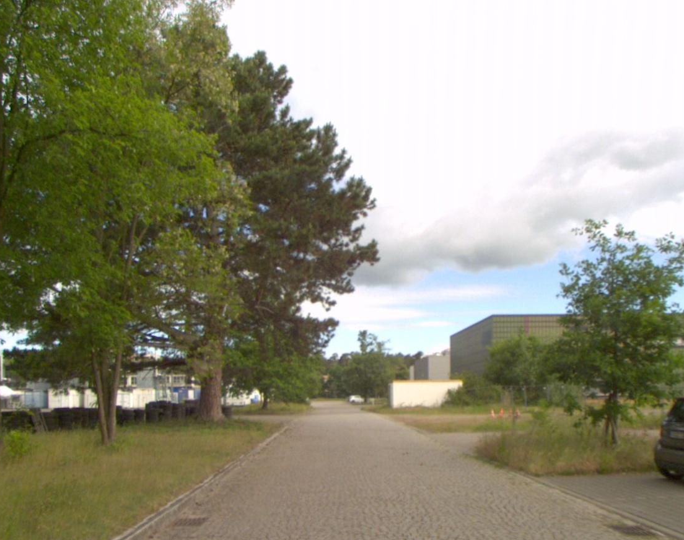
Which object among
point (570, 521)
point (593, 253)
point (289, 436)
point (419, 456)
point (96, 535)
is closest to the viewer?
point (96, 535)

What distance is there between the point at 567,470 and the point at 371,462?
468cm

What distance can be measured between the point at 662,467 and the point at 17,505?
34.0 feet

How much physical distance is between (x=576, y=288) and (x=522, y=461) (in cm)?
475

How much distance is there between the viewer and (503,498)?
8814 mm

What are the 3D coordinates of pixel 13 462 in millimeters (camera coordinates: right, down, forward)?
(-6053, 3483, 9751)

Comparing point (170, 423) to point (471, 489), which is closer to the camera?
point (471, 489)

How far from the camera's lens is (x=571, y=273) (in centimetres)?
1370

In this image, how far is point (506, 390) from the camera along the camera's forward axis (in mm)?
45962

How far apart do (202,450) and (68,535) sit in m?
8.04

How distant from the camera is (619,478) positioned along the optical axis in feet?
34.5

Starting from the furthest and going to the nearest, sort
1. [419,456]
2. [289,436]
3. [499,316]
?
[499,316] → [289,436] → [419,456]

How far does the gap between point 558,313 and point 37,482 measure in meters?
64.1

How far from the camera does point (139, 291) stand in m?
15.2

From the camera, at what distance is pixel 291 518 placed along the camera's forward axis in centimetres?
731

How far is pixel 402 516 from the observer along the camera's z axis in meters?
7.40

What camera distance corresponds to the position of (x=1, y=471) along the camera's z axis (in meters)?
9.42

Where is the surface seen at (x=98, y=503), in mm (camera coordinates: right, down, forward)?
(-3265, 3074, 6999)

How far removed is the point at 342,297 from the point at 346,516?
19.7 meters

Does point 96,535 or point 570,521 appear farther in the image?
point 570,521

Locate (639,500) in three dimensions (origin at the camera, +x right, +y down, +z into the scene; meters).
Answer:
(4.82, 3.68, 8.56)

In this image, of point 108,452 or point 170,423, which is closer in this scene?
point 108,452

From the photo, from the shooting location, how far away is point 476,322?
72.3 metres
